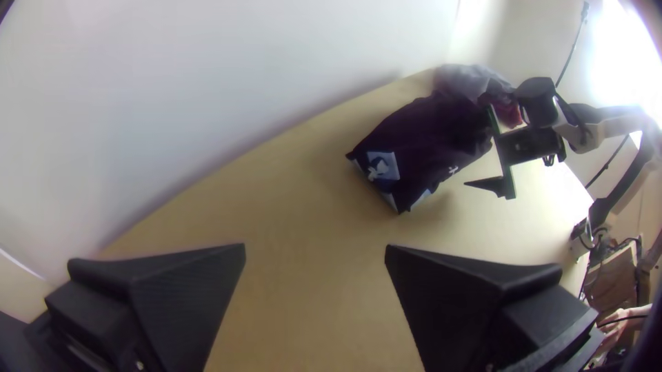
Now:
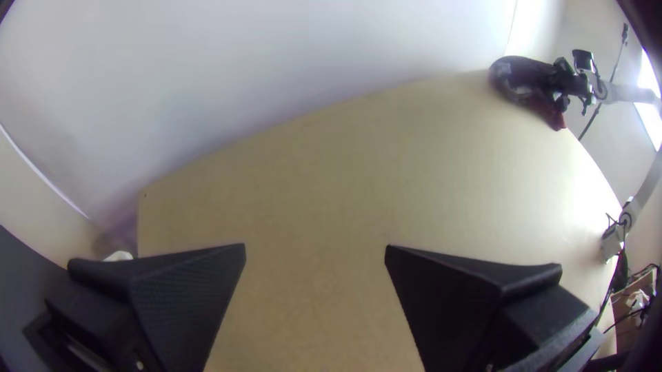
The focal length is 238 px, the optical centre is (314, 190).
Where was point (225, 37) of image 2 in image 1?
[131, 92]
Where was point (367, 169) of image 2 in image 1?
[297, 224]
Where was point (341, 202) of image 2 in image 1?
[273, 268]
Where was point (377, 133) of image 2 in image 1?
[306, 177]
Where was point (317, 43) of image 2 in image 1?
[233, 76]
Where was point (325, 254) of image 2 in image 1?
[265, 326]
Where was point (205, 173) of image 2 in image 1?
[140, 243]
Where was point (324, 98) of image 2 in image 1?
[250, 132]
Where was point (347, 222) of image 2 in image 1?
[281, 290]
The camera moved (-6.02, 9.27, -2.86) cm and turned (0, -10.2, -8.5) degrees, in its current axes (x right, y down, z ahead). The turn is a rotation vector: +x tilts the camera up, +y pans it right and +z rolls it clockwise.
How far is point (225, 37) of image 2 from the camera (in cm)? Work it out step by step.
Same point in image 1: (131, 92)
Lens distortion: too large to triangulate
Estimated depth ~ 38.8 cm
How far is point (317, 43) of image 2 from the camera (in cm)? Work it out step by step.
Same point in image 1: (233, 76)
Lens distortion: too large to triangulate
Estimated depth ~ 48.0 cm
